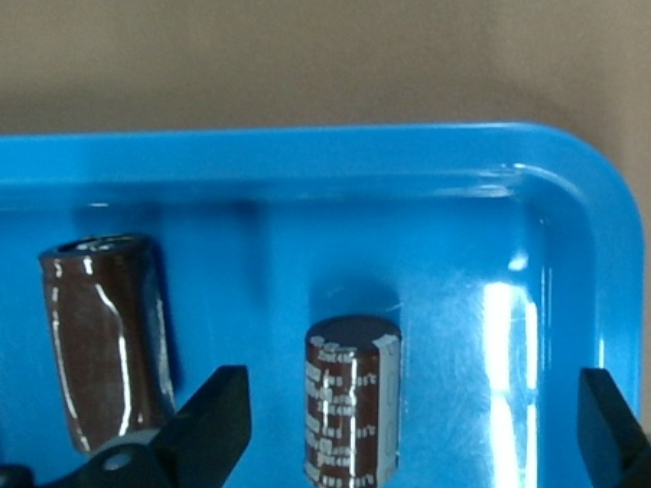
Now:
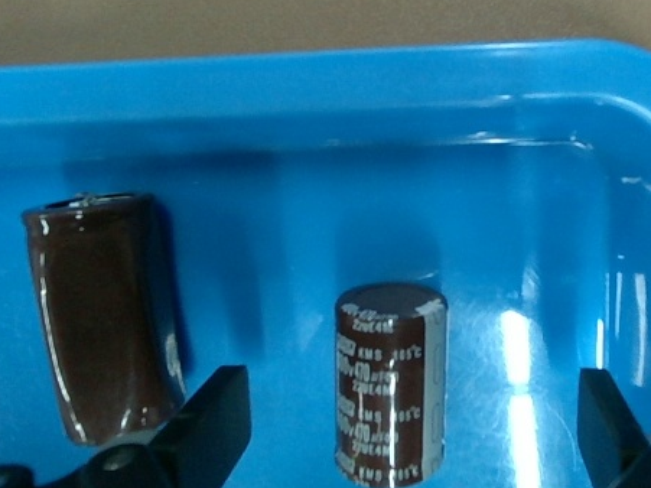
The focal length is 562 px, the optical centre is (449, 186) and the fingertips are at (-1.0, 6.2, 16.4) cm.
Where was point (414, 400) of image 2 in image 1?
[370, 419]
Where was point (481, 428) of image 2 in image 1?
[433, 442]
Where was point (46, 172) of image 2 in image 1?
[57, 215]
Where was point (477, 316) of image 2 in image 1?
[431, 344]
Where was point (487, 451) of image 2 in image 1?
[438, 462]
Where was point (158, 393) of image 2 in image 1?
[151, 410]
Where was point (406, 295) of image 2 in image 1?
[366, 328]
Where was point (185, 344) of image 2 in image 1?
[176, 364]
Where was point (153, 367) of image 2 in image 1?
[148, 388]
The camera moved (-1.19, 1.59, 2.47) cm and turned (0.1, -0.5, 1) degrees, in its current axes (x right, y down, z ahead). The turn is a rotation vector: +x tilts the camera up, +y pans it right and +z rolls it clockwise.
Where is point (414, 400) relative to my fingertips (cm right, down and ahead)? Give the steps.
Match in image 1: (370, 419)
Lens distortion: small
Corrected for the turn = (370, 419) rotated by (-0.1, 0.5, -1) degrees = (379, 421)
Parallax in x = 379 - 414 = -35 px
Pixels from centre = 379 - 449 = -70 px
Depth = (focal length × move right - pixels from centre × move ahead) / parallax = (562 × (-1.19) - (-70) × 2.47) / (-35) = (-668.78 - (-172.9)) / (-35) = -495.88 / (-35) = 14.2 cm
Right of the camera = (x - centre x) × depth / focal length = (414 - 449) × 14.2 / 562 = -0.9 cm
Down from the camera = (y - centre y) × depth / focal length = (400 - 186) × 14.2 / 562 = 5.4 cm
From the fingertips = (right, down, depth) - fingertips = (-0.9, 5.4, 14.2) - (-1.0, 6.2, 16.4) = (0.1, -0.8, -2.2) cm
If I closed now, would that point be between the fingertips? yes
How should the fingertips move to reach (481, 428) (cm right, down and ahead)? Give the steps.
Match in image 1: (433, 442)
Lens distortion: small
Corrected for the turn = (433, 442) rotated by (-0.1, 0.5, -1) degrees = (442, 443)
Parallax in x = 442 - 481 = -39 px
Pixels from centre = 442 - 449 = -7 px
Depth = (focal length × move right - pixels from centre × move ahead) / parallax = (562 × (-1.19) - (-7) × 2.47) / (-39) = (-668.78 - (-17.29)) / (-39) = -651.49 / (-39) = 16.7 cm
Right of the camera = (x - centre x) × depth / focal length = (481 - 449) × 16.7 / 562 = 1.0 cm
Down from the camera = (y - centre y) × depth / focal length = (428 - 186) × 16.7 / 562 = 7.2 cm
From the fingertips = (right, down, depth) - fingertips = (1.0, 7.2, 16.7) - (-1.0, 6.2, 16.4) = (2.0, 1.0, 0.3) cm
If I closed now, would that point be between the fingertips? maybe
